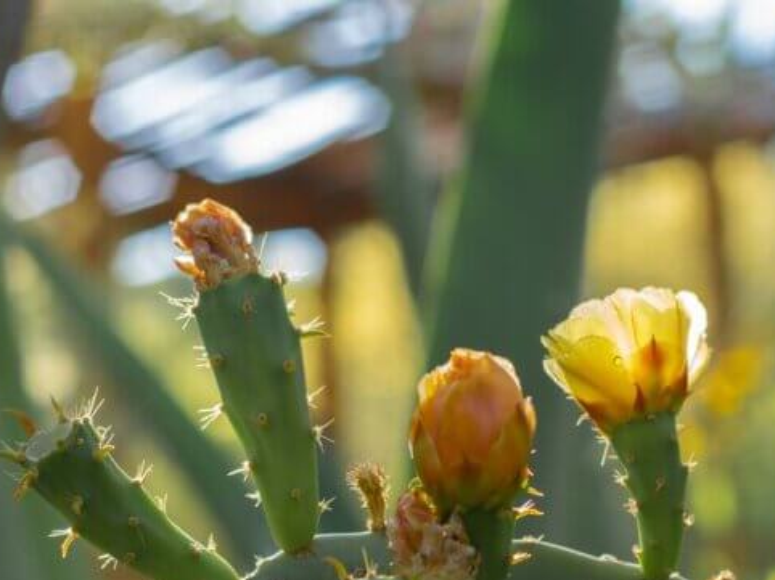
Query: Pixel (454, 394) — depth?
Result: 53.2 cm
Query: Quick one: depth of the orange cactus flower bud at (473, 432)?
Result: 53.3 cm
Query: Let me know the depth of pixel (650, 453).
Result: 59.0 cm
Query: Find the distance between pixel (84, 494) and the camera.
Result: 56.8 cm
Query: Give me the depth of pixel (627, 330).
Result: 57.3 cm
